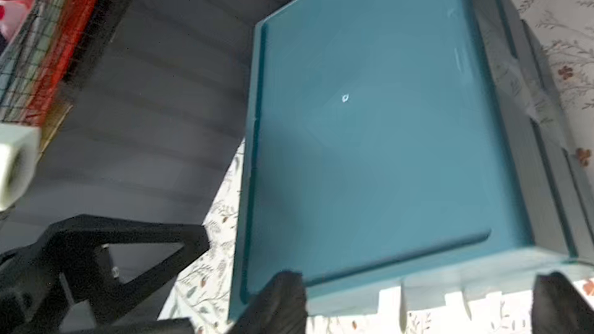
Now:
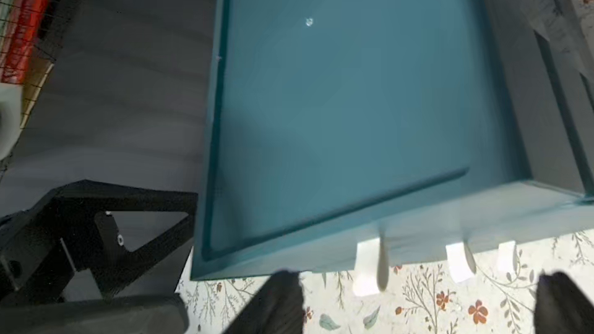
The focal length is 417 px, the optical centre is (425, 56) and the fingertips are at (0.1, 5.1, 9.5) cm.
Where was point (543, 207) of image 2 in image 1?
[532, 265]
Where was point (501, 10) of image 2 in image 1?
[507, 103]
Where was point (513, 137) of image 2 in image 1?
[521, 210]
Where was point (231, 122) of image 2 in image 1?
[263, 180]
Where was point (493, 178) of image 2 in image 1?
[505, 244]
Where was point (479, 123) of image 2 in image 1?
[494, 199]
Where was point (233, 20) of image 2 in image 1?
[267, 87]
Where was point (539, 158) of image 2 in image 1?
[538, 226]
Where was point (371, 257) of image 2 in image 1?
[392, 302]
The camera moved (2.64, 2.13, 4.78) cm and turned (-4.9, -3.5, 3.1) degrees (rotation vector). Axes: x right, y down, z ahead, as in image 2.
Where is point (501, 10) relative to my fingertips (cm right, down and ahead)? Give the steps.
Same point in image 1: (507, 103)
Lens distortion: small, but non-square pixels can throw off triangulation
Depth by eye ≈ 17.3 cm
Right of the camera = (x − centre x) × depth / focal length = (501 − 425) × 17.3 / 417 = 3.2 cm
Down from the camera = (y − centre y) × depth / focal length = (10 − 56) × 17.3 / 417 = -1.9 cm
From the fingertips = (right, down, depth) − fingertips = (3.2, -1.9, 17.3) − (0.1, 5.1, 9.5) = (3.1, -7.0, 7.8) cm
Between the fingers? no
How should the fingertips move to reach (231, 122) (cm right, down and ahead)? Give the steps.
Same point in image 1: (263, 180)
Lens distortion: small
With the camera's turn undone = (263, 180) rotated by (4.9, 3.5, -3.1) degrees = (300, 147)
Parallax in x = 300 − 231 = 69 px
Pixels from centre = 300 − 425 = -125 px
Depth = (focal length × move right − pixels from centre × move ahead) / parallax = (417 × 2.64 − (-125) × 4.78) / 69 = (1100.88 − (-597.5)) / 69 = 1698.38 / 69 = 24.6 cm
Right of the camera ≈ -11.5 cm
Down from the camera ≈ 3.6 cm
From the fingertips = (right, down, depth) − fingertips = (-11.5, 3.6, 24.6) − (0.1, 5.1, 9.5) = (-11.6, -1.5, 15.1) cm
Between the fingers? no
